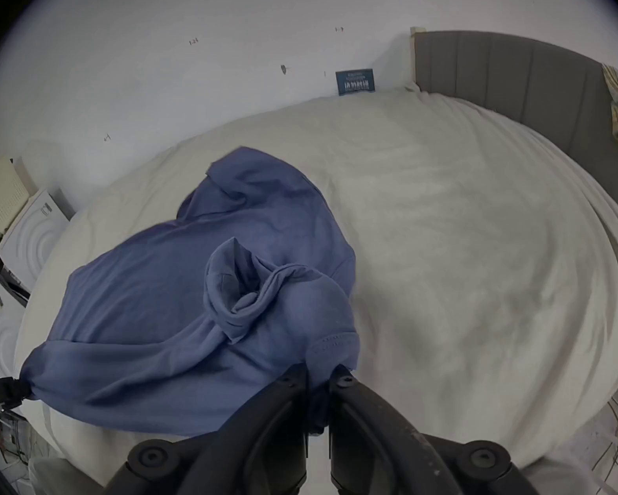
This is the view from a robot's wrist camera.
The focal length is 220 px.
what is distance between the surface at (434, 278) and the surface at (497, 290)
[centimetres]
The distance is about 6.0 centimetres.
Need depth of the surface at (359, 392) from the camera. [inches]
Maybe 2.8 inches.
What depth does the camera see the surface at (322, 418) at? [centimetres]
Estimated at 7.7 centimetres.
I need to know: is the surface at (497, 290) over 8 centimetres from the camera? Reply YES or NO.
YES
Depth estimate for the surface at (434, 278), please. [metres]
Close to 0.166 metres.
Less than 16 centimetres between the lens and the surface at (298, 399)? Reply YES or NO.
YES
